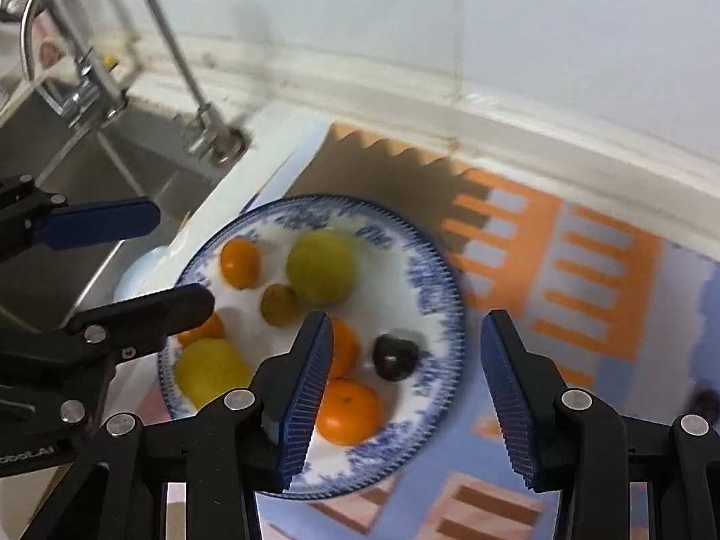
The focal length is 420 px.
<question>Would you say the yellow fruit at [319, 261] is wider than 0.11m? (yes/no)</question>
<answer>No.</answer>
<question>In this picture, how far from the camera is the blue-and-white plate? Measure in m.</question>
<answer>0.27m.</answer>
<question>How far is the yellow fruit at [319, 261] located from the blue-and-white plate at [406, 294]? Measure in m.</question>
<answer>0.06m.</answer>
